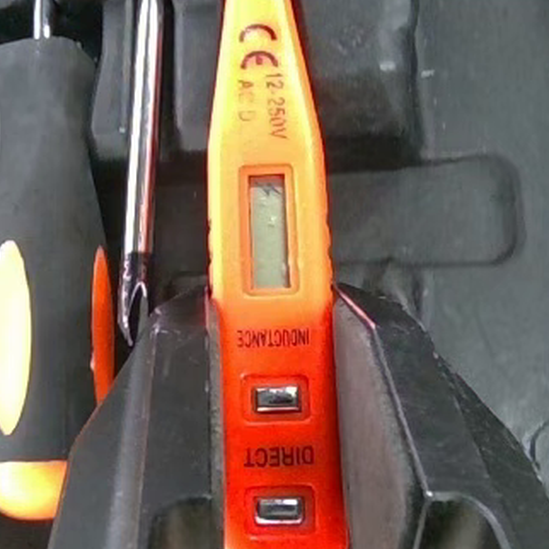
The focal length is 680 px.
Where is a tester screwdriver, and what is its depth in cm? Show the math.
Pixel: (271, 278)
Edges: (210, 221), (326, 214)
Size in the image = sqrt((326 - 210)**2 + (221 - 214)**2) = 116 px
Real size ~ 1.6 cm
Distance = focal length * real size / size in the image = 680 * 1.6 / 116 = 9.4 cm
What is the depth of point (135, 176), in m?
0.116
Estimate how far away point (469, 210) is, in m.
0.113
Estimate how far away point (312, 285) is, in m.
0.092
